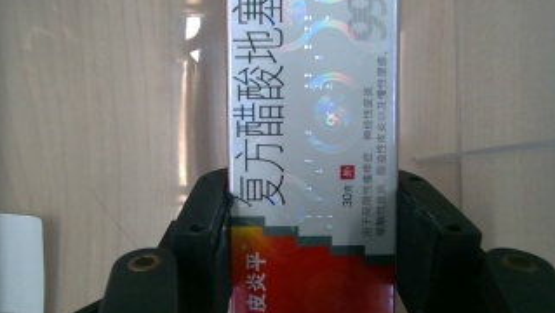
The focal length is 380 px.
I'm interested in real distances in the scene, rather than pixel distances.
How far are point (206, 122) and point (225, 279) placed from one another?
0.06 metres

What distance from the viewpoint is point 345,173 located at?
0.08 meters

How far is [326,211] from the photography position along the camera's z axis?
83 millimetres

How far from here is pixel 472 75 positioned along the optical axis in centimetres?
13.1

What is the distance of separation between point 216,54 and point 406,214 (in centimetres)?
8.4

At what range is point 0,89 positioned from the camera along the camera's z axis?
130mm

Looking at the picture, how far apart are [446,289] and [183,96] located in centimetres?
9.9

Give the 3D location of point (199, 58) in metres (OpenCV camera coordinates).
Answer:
(-0.027, -0.034, 0.131)

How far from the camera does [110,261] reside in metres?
0.13

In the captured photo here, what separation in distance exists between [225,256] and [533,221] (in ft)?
0.36

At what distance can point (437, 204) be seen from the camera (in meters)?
0.08

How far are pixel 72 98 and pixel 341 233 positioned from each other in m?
0.10

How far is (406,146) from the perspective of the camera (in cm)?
12.9

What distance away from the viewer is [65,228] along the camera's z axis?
12.7 centimetres

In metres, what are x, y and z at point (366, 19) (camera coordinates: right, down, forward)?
(0.019, -0.029, 0.084)

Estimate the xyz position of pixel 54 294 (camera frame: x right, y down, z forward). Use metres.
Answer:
(-0.077, 0.048, 0.125)

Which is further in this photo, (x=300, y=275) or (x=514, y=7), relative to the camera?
(x=514, y=7)

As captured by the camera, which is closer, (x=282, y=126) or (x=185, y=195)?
(x=282, y=126)

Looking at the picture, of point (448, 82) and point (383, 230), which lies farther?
point (448, 82)

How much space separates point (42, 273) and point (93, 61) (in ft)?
0.25

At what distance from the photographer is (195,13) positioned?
13.2cm
